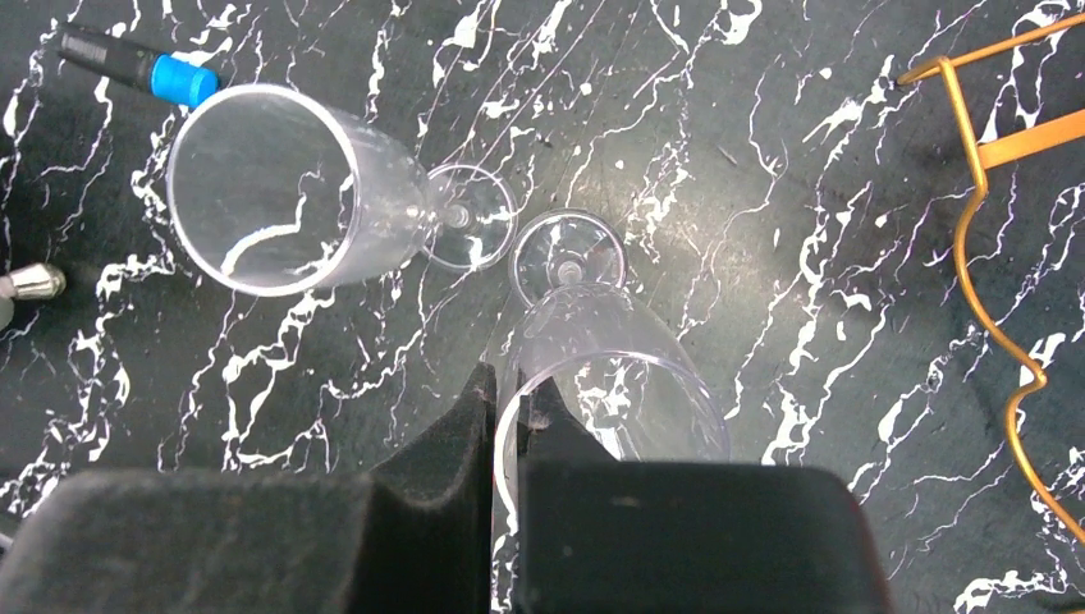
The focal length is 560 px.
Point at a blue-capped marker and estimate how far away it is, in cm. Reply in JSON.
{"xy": [110, 56], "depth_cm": 34.3}
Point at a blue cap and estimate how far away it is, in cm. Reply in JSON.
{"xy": [182, 82], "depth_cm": 33.9}
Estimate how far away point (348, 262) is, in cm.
14.8
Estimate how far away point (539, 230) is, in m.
0.343
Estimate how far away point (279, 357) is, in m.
0.376
